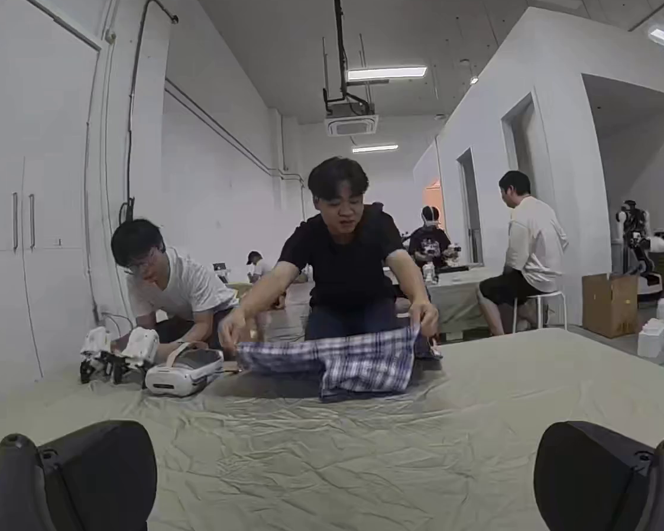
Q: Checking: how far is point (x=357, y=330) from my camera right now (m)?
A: I'd say 1.37 meters.
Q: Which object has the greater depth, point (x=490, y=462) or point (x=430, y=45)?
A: Point (x=430, y=45) sits farther back.
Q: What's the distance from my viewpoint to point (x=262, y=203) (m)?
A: The camera is 8.13 meters from point (x=262, y=203).
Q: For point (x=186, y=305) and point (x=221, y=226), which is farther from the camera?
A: The farther one is point (x=221, y=226).
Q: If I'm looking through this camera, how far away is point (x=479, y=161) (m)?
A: About 4.47 meters from the camera.
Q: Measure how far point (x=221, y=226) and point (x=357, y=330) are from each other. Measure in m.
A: Just about 4.77 meters.
